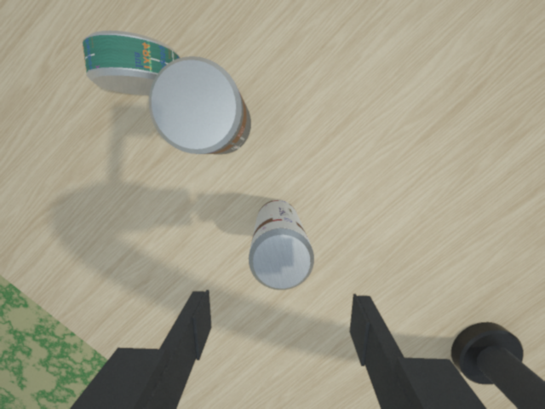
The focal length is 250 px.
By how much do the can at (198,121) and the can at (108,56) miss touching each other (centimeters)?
1.0 cm
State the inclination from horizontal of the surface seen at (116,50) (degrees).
6°
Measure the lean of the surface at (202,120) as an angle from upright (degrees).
90°
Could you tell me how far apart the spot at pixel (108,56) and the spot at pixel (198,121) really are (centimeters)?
10.1 cm
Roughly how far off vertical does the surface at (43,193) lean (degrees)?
90°
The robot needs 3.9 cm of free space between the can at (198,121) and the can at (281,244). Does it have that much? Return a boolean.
true
